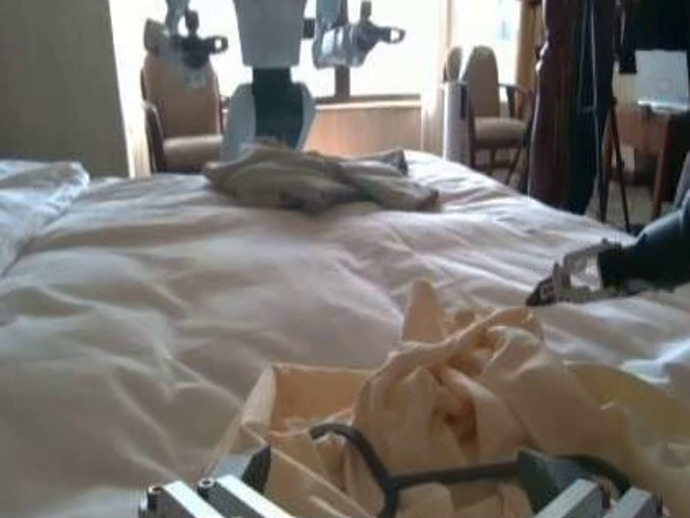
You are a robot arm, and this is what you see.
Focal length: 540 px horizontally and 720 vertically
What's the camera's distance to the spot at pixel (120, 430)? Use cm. Looks like 50 centimeters.
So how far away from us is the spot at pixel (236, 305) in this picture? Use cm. About 71 centimeters from the camera.
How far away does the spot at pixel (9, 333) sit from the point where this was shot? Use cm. Somewhere near 62 centimeters.
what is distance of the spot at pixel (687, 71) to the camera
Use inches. 120 inches or so.
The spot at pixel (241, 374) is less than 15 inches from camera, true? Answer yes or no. no
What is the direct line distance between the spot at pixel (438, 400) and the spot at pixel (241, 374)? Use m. 0.23 meters or so.
